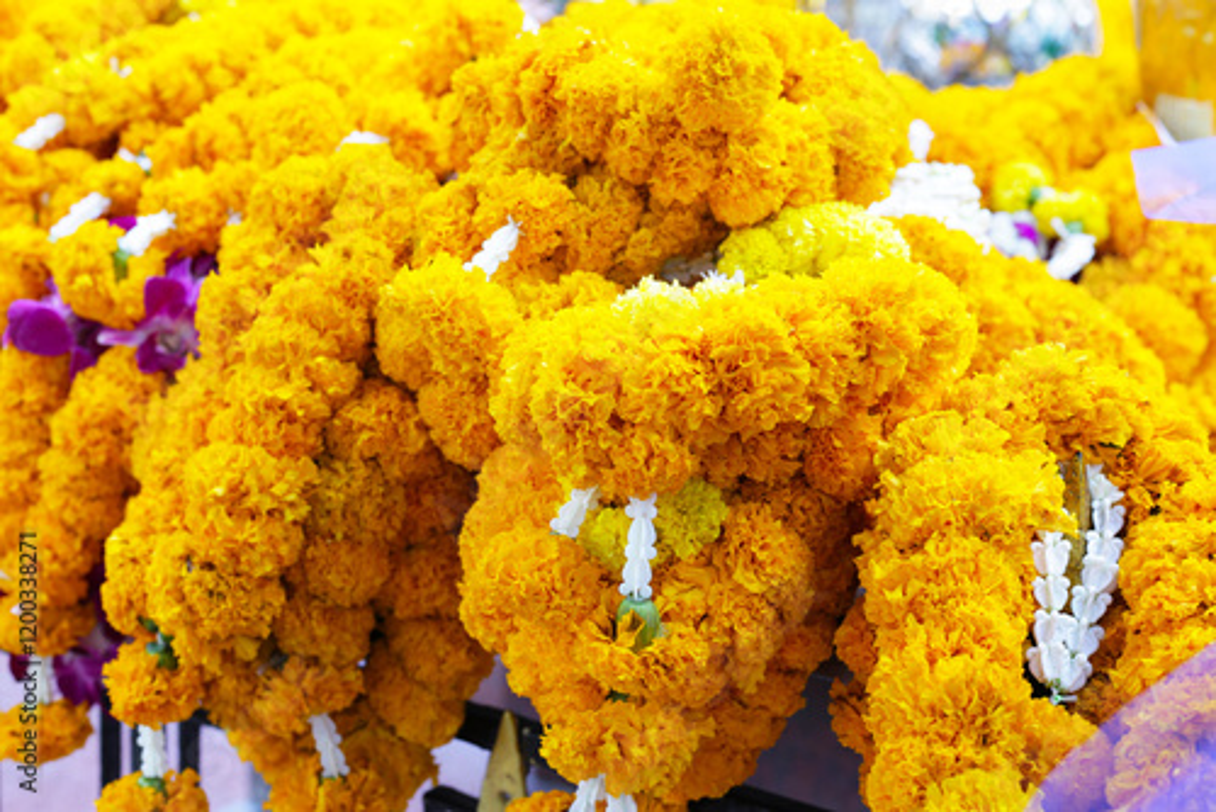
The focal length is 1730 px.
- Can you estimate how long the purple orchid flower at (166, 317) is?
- It's about 6.5 centimetres long.
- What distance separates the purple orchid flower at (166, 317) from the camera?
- Approximately 85.4 centimetres.
